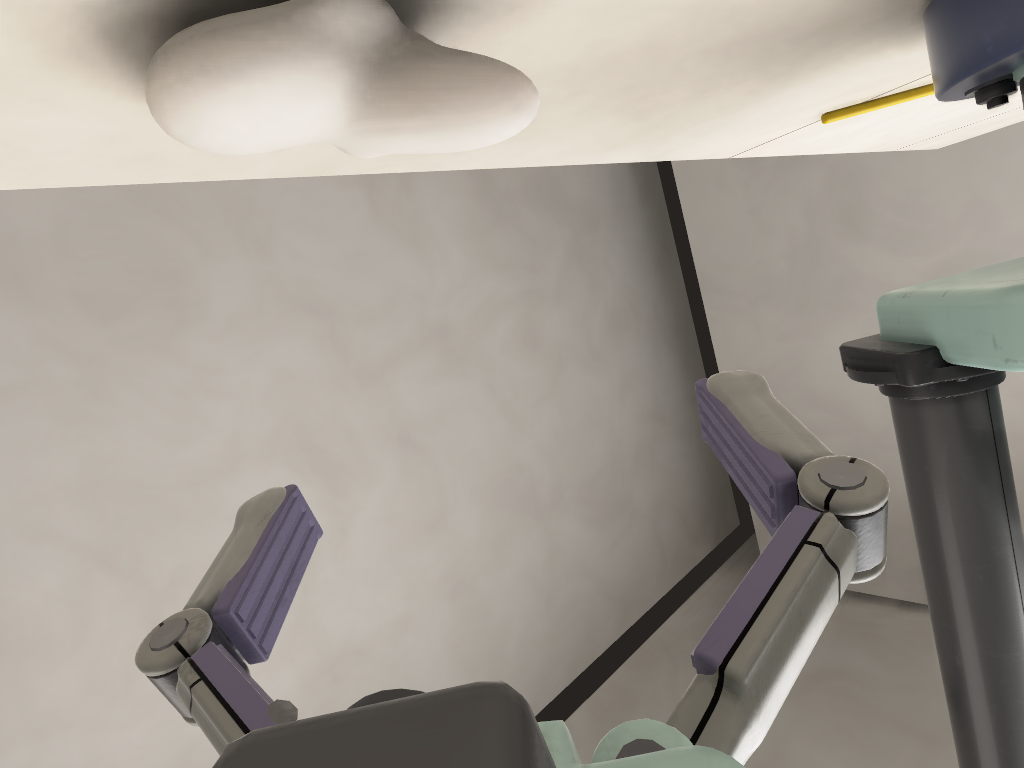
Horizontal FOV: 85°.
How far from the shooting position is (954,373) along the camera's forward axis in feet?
0.947

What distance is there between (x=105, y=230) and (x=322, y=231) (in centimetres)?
60.7

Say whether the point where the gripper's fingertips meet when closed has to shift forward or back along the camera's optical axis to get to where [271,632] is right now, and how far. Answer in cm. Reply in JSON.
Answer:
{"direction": "back", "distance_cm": 2.3}

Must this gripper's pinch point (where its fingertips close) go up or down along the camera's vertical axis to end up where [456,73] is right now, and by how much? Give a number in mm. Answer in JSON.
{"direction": "up", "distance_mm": 105}

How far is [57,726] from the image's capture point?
136.5cm

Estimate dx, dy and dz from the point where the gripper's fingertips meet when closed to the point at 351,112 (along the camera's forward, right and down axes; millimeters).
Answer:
(29, -42, -94)

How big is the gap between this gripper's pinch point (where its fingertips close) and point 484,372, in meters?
2.167

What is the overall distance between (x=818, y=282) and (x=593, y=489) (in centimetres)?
131.8

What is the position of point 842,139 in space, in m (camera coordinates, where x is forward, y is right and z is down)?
(0.681, 0.403, -0.298)

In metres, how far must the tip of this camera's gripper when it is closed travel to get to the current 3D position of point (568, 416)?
2.473

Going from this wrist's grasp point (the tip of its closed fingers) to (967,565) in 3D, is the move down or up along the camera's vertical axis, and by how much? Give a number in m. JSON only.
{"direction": "down", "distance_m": 0.088}

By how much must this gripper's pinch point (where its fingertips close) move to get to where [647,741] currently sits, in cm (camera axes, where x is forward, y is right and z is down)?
(-7.0, 1.7, 2.0)

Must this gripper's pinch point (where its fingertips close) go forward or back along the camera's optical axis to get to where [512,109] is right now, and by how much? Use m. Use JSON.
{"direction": "forward", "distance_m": 0.031}

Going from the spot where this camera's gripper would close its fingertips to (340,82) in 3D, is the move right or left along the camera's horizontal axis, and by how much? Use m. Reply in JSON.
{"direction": "left", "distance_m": 0.044}

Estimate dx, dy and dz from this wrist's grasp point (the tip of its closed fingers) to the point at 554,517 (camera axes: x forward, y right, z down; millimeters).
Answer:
(2348, 192, 575)

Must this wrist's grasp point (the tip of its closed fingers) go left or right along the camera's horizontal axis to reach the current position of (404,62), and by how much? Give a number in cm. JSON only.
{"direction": "left", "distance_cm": 2.8}

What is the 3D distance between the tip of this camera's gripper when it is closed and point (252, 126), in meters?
0.110

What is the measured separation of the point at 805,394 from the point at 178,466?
2.414 meters

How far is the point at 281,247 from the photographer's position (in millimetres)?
1805

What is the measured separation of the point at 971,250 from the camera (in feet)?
6.295
